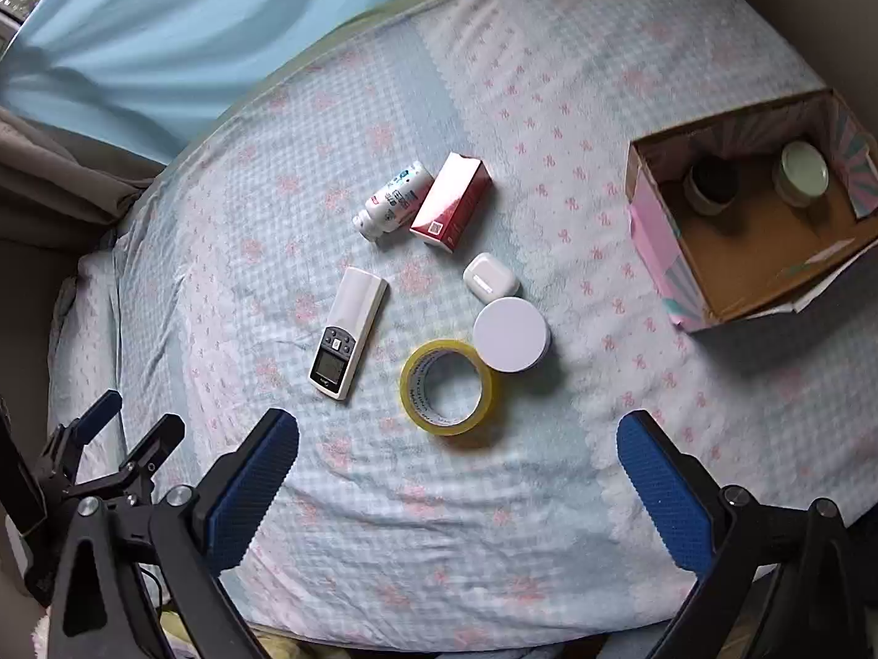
1. The white remote at pixel x=359, y=292 — how long is it (millimetres)?
about 156 mm
2. Give me the width of the red carton, please. Give it in millimetres.
about 53 mm
3. how long is the thing, the white bottle at pixel x=397, y=202
Give it in millimetres.
about 106 mm
4. Depth estimate for the white remote at pixel x=359, y=292, please. Give it in millimetres.
about 440 mm
5. Tell me the distance between the camera and the red carton. Give it in millimetres.
about 401 mm
